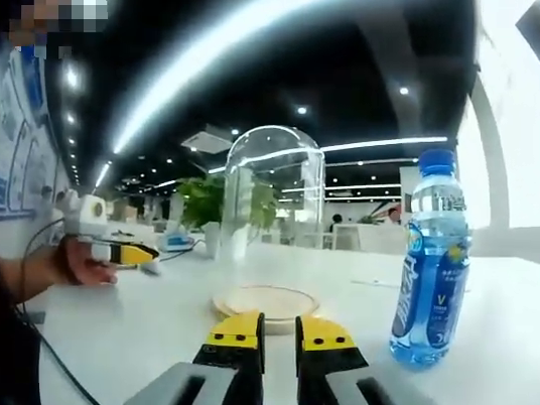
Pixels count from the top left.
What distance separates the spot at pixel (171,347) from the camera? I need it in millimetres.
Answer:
163 millimetres.
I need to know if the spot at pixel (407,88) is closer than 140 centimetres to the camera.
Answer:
No.
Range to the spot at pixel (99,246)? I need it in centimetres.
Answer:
It's roughly 23.2 centimetres from the lens.
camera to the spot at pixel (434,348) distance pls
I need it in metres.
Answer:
I'd estimate 0.115 metres.
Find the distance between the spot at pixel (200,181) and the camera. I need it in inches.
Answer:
Somewhere near 24.0 inches.
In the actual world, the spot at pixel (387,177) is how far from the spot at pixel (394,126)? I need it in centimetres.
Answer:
Somewhere around 210.4 centimetres.
